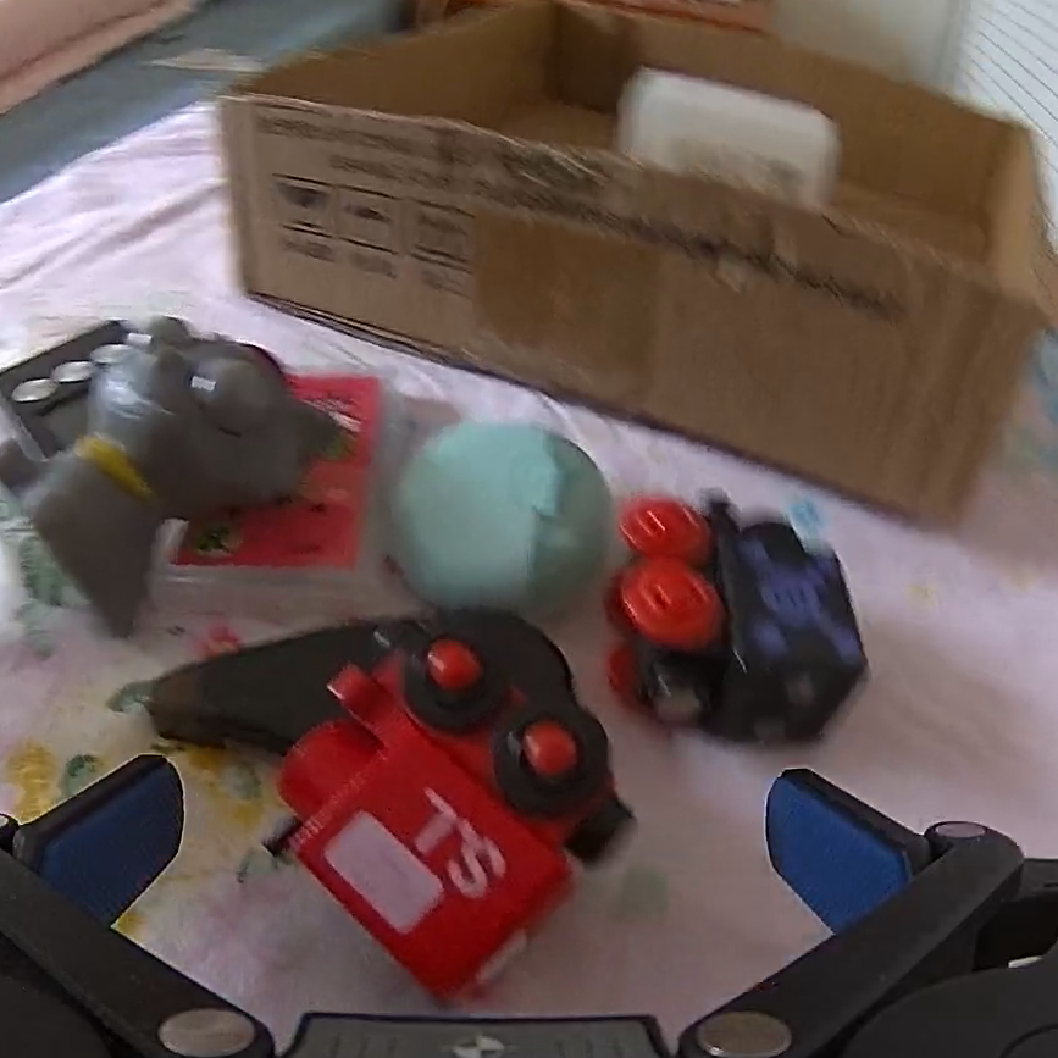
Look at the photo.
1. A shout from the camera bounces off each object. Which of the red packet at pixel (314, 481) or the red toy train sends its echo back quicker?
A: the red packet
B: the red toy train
B
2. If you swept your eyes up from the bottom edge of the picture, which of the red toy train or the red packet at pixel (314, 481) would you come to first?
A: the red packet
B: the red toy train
B
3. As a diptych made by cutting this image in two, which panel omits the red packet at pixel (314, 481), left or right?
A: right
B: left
A
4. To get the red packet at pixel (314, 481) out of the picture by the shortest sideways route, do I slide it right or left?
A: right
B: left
B
